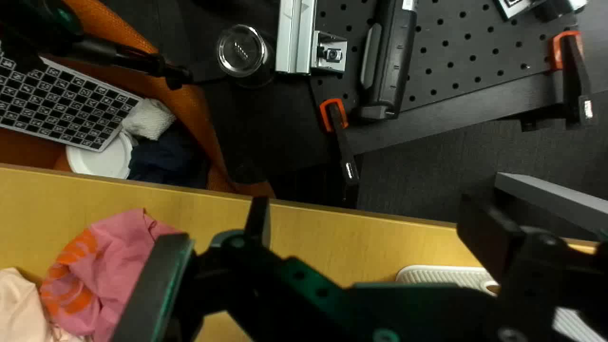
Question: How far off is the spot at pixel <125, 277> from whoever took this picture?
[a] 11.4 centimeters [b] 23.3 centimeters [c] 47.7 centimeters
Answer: [c] 47.7 centimeters

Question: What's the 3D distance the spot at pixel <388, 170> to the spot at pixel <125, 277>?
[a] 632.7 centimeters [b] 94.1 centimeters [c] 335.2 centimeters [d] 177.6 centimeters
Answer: [b] 94.1 centimeters

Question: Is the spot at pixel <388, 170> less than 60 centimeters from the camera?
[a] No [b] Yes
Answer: [a] No

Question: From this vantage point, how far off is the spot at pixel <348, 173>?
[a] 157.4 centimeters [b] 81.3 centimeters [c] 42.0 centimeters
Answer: [c] 42.0 centimeters

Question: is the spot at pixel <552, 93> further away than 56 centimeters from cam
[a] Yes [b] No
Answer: [b] No

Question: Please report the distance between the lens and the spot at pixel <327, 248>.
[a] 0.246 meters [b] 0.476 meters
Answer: [b] 0.476 meters

